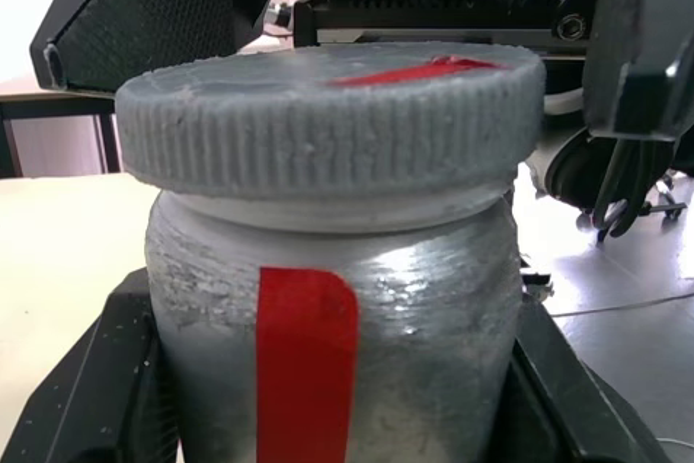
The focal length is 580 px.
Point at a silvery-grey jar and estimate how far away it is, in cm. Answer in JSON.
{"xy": [303, 372], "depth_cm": 6.0}
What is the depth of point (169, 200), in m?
0.067
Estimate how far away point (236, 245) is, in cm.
6.1
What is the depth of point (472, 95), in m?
0.055
